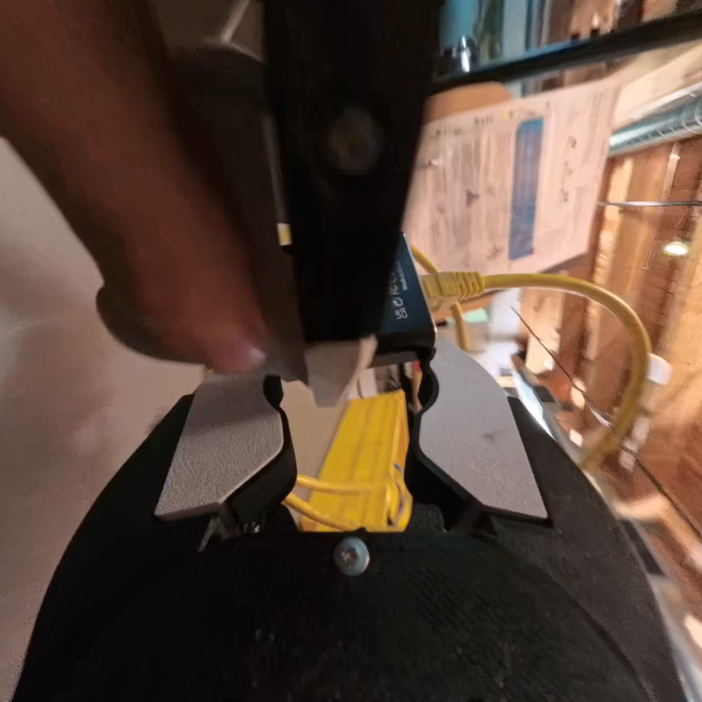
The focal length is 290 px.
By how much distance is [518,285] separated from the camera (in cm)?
13.4

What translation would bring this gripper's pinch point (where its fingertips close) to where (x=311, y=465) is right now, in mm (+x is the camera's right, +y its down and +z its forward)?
(-52, 159, 243)

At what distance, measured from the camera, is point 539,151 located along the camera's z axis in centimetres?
47.6

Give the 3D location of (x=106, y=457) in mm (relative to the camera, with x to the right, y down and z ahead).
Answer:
(-123, 54, 148)

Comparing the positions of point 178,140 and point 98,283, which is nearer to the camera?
point 178,140

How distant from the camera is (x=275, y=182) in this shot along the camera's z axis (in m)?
0.046

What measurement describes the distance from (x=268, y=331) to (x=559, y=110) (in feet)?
2.098

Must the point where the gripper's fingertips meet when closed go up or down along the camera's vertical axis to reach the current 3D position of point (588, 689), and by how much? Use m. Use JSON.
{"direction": "down", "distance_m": 0.051}

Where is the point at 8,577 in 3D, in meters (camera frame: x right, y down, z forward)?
(-0.131, 0.087, 0.113)

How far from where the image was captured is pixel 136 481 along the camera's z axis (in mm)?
66

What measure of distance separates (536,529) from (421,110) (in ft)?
0.235

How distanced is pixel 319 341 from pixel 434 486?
0.043 m

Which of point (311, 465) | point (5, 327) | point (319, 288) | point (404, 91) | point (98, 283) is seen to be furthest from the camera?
point (311, 465)

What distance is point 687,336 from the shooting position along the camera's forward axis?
2766 millimetres

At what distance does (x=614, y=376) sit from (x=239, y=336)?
5722 millimetres

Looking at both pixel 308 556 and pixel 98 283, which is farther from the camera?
pixel 98 283

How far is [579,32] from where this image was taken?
438.7 centimetres

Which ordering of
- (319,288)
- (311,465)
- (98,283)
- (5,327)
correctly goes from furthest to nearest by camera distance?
(311,465)
(98,283)
(5,327)
(319,288)

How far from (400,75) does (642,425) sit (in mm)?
4609

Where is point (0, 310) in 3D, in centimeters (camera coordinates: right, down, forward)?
(-13.5, -1.5, 11.4)

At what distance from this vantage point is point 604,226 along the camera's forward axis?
4.528 m

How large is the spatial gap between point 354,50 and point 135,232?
3.8 cm

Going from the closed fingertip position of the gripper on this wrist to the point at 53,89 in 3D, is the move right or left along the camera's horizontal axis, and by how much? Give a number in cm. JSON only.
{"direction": "left", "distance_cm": 3.5}

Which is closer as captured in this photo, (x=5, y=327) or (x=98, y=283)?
(x=5, y=327)

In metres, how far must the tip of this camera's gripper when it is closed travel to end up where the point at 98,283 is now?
0.129

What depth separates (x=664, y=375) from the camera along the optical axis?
9.423 feet

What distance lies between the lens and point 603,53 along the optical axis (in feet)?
2.033
